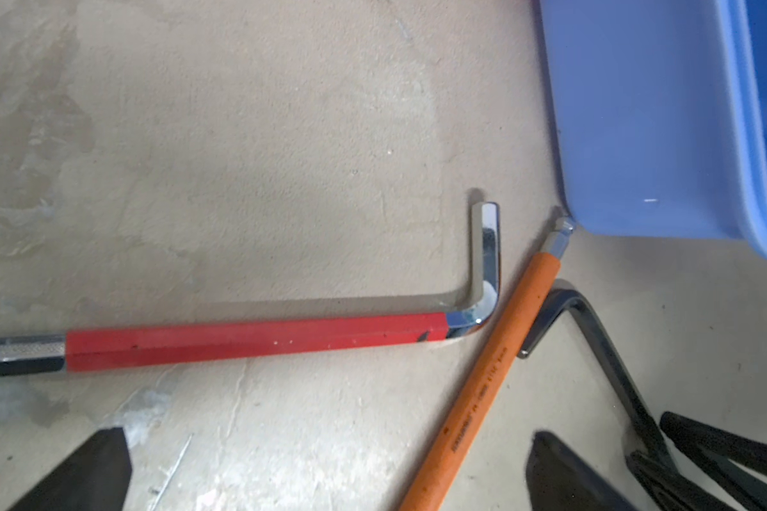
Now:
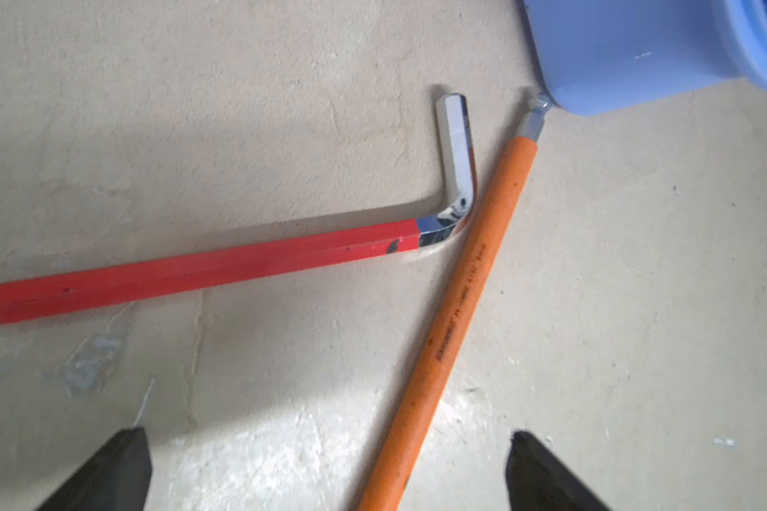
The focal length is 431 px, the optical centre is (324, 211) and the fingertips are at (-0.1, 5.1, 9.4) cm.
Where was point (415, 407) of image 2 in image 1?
[426, 492]
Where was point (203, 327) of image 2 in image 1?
[243, 391]
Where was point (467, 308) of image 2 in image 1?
[483, 404]
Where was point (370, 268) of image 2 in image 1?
[398, 352]
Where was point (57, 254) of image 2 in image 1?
[122, 306]
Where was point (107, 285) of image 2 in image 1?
[170, 344]
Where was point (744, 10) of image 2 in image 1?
[755, 192]
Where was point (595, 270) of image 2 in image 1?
[589, 375]
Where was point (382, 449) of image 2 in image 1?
out of view
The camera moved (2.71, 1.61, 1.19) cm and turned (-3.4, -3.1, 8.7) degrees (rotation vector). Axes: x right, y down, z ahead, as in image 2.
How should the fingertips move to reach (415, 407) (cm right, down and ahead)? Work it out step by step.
Same point in image 1: (426, 492)
Lens distortion: small
Without the rotation = (426, 492) rotated by (3.4, 3.1, -8.7) degrees = (486, 441)
Disparity in x = 486 − 415 = 71 px
Pixels from centre = 486 − 324 = 162 px
Depth = (focal length × move right − pixels from centre × move ahead) ÷ disparity = (431 × 2.71 − 162 × 1.19) ÷ 71 = (1168.01 − 192.78) ÷ 71 = 975.23 ÷ 71 = 13.7 cm
Right of the camera ≈ 2.9 cm
Down from the camera ≈ 5.9 cm
From the fingertips = (right, down, depth) − fingertips = (2.9, 5.9, 13.7) − (-0.1, 5.1, 9.4) = (3.0, 0.8, 4.3) cm
If I closed now, would that point be between the fingertips? no
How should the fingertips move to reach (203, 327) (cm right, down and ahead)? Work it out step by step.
Same point in image 1: (243, 391)
Lens distortion: small
Without the rotation = (243, 391) rotated by (3.4, 3.1, -8.7) degrees = (294, 369)
Disparity in x = 294 − 203 = 91 px
Pixels from centre = 294 − 324 = -30 px
Depth = (focal length × move right − pixels from centre × move ahead) ÷ disparity = (431 × 2.71 − (-30) × 1.19) ÷ 91 = (1168.01 − (-35.7)) ÷ 91 = 1203.71 ÷ 91 = 13.2 cm
Right of the camera ≈ -3.7 cm
Down from the camera ≈ 3.4 cm
From the fingertips = (right, down, depth) − fingertips = (-3.7, 3.4, 13.2) − (-0.1, 5.1, 9.4) = (-3.6, -1.7, 3.8) cm
If I closed now, would that point be between the fingertips? no
